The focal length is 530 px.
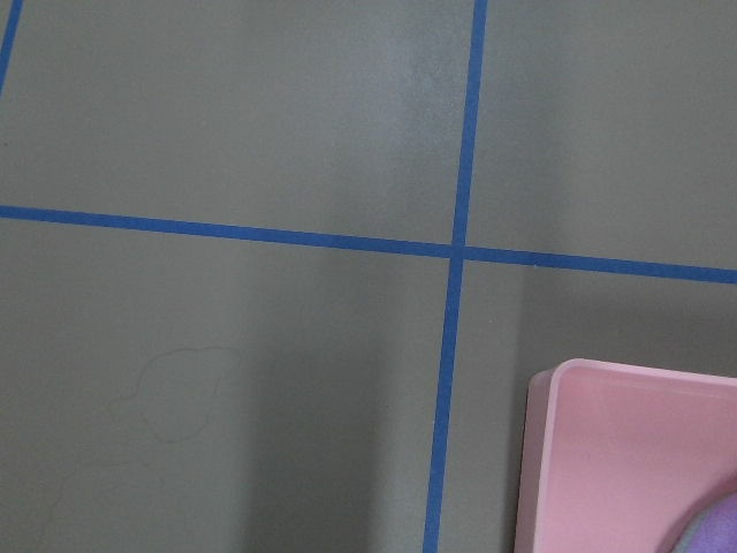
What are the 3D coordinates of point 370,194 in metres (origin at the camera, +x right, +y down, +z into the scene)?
(0.000, -0.062, 0.411)

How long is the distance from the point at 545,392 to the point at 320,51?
314 mm

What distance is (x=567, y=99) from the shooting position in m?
0.408

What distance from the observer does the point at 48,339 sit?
0.419 m

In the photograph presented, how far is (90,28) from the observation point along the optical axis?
0.457 m

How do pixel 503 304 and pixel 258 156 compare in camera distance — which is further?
pixel 258 156

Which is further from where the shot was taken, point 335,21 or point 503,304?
point 335,21

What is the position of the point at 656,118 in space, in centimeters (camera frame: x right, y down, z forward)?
(21.6, -11.8, 39.9)

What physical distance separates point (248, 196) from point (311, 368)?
0.471ft

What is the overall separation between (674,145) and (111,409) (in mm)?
468

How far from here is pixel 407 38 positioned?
428 millimetres

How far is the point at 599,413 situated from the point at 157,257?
0.349 m

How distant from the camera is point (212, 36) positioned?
44.5 centimetres

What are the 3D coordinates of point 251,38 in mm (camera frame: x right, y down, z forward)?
(-98, -196, 441)

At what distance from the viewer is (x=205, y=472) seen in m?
0.393

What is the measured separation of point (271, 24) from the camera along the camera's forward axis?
0.441 m

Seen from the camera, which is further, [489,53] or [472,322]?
[489,53]

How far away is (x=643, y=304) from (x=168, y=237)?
1.183ft

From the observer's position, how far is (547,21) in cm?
41.9

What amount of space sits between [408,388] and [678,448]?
0.188m

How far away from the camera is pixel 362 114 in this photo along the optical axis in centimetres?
42.2
